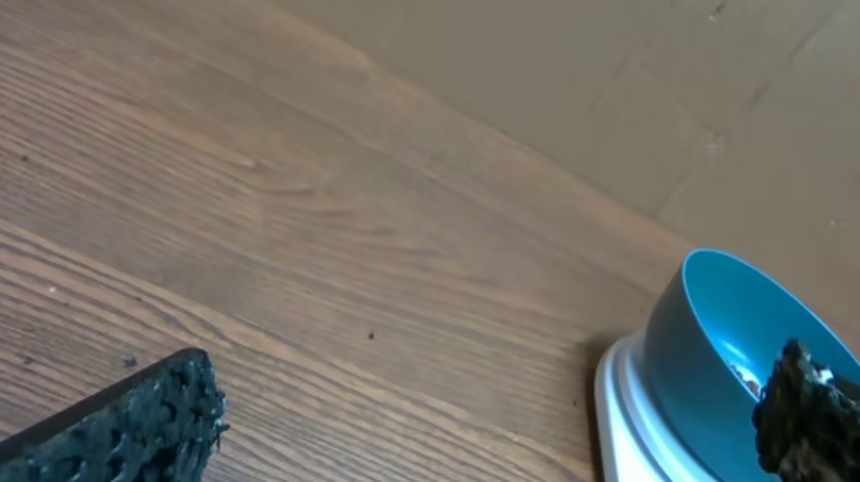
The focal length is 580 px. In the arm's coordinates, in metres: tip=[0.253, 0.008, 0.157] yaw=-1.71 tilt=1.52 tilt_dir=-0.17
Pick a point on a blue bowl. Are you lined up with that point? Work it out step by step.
Blue bowl: at (740, 346)
Where the gripper would land if lowered straight down: below the image
Offset right in the image: about 0.280 m
Offset up in the image: about 0.242 m
Image right, in the arm's axes = (cos(yaw), sin(yaw)) = (cos(-1.71), sin(-1.71)) = (-0.139, -0.990)
Image up, in the arm's axes = (-sin(yaw), cos(yaw)) = (0.990, -0.139)
Move = offset right * image right + offset up * image up = 0.280 * (-0.139, -0.990) + 0.242 * (0.990, -0.139) = (0.201, -0.311) m
Goal = tip + move = (0.253, 0.008) + (0.201, -0.311) = (0.454, -0.303) m
Distance to move = sqrt(0.201^2 + (-0.311)^2) = 0.370 m
Lined up (within 0.02 m)? 0.370 >= 0.02, so no
